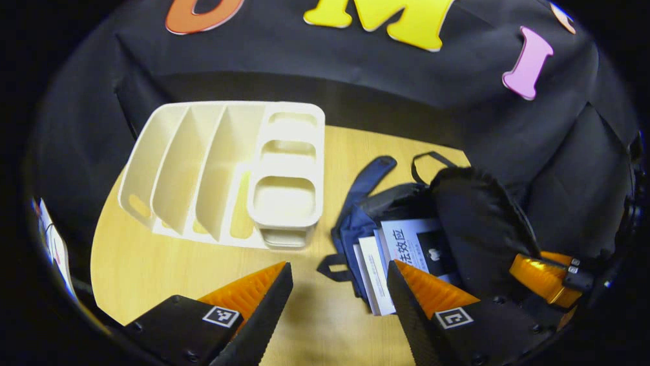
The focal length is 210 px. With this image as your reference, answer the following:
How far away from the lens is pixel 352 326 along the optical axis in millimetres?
276

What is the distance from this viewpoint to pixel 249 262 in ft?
1.06

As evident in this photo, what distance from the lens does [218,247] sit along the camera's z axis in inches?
12.85

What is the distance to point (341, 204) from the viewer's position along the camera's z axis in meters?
0.45

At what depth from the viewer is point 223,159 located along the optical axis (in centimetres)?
35.7

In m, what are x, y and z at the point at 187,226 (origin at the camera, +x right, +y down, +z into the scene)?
(-0.274, 0.094, 0.336)

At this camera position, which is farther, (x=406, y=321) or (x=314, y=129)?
(x=314, y=129)

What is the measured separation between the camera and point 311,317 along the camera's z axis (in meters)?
0.28

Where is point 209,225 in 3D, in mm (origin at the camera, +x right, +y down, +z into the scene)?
(-188, 76, 292)

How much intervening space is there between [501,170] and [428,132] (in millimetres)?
314

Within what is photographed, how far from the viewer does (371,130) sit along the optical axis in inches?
24.36

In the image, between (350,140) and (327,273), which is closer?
(327,273)

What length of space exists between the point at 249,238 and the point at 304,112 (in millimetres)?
273

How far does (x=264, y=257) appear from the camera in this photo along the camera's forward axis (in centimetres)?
33.5

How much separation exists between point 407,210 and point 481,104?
1.507 ft

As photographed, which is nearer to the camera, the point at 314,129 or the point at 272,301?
the point at 272,301

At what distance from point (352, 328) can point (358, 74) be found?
2.064 feet
